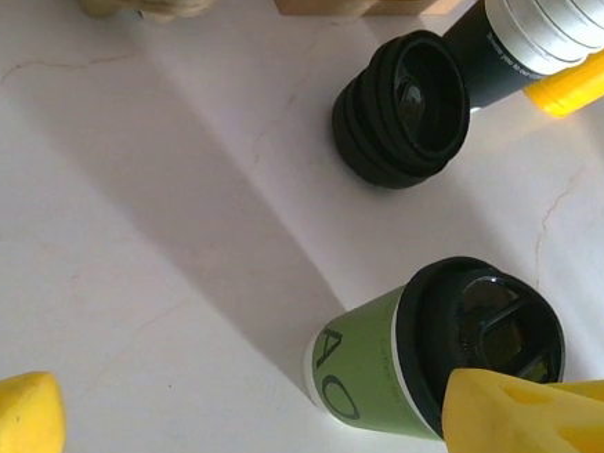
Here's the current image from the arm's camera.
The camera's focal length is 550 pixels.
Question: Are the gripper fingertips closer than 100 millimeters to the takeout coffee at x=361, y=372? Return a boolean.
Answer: False

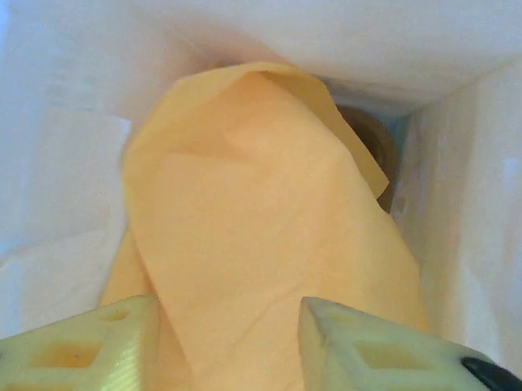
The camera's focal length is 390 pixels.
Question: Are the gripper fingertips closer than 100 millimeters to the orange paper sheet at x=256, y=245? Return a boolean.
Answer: True

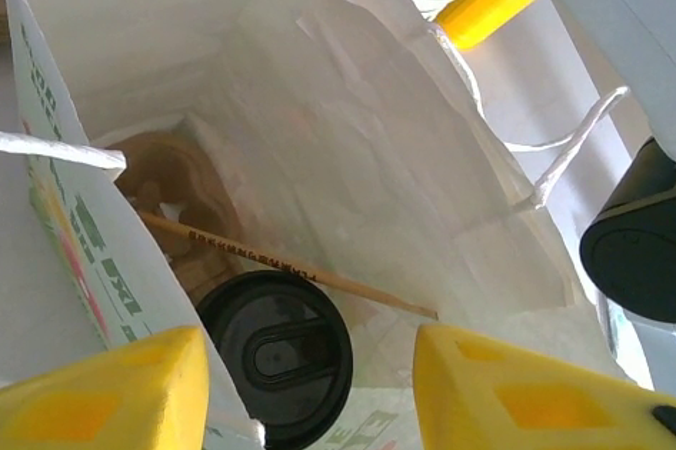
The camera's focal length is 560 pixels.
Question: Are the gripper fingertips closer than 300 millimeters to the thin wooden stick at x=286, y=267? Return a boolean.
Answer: True

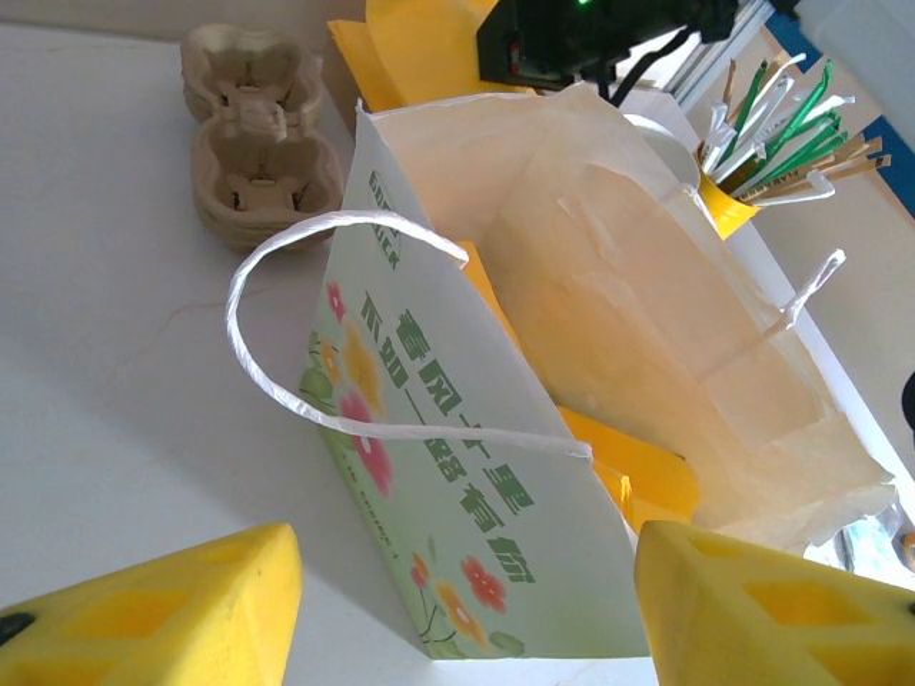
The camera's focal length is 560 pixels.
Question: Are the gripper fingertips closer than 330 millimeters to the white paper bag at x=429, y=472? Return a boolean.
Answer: True

